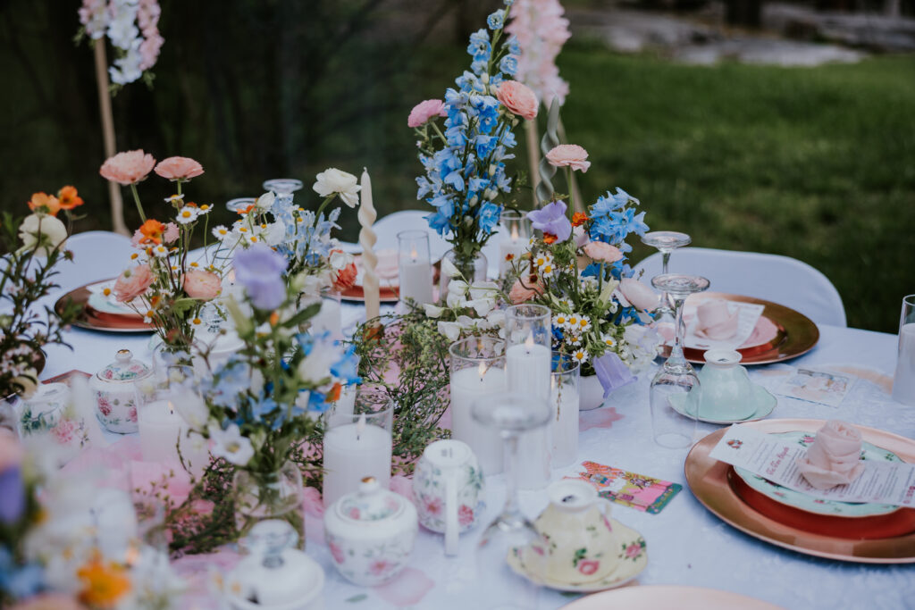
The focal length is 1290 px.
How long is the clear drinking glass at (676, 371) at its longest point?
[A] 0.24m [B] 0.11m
A
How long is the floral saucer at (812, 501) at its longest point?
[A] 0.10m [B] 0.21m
B
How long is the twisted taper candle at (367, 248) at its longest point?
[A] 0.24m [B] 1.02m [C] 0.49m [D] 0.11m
A
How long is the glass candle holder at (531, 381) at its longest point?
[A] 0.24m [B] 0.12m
A
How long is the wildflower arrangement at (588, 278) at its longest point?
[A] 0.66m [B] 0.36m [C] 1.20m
B
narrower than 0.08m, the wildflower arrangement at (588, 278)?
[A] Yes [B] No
B
